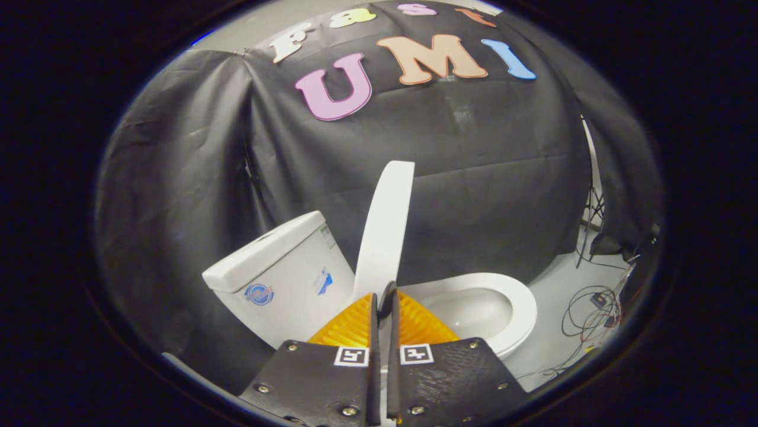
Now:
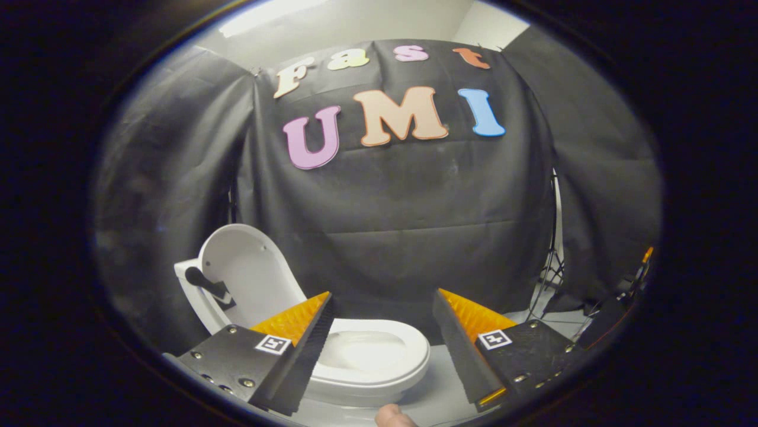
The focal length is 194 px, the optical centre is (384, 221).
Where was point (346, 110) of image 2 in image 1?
[369, 56]
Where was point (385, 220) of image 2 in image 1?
[445, 161]
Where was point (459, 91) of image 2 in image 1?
[482, 41]
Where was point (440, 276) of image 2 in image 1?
[510, 217]
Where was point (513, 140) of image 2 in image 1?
[545, 84]
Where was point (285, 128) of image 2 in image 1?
[298, 85]
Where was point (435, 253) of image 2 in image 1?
[502, 193]
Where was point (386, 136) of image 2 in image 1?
[426, 75]
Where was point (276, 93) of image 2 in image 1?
[275, 59]
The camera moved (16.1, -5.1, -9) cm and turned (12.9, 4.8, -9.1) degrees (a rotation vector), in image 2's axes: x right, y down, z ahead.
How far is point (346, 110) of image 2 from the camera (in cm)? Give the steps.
Match in image 1: (369, 56)
Lens distortion: too large to triangulate
Depth by eye ≈ 66.6 cm
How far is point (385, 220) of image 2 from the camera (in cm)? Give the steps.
Match in image 1: (445, 161)
Lens distortion: too large to triangulate
Depth by eye ≈ 69.9 cm
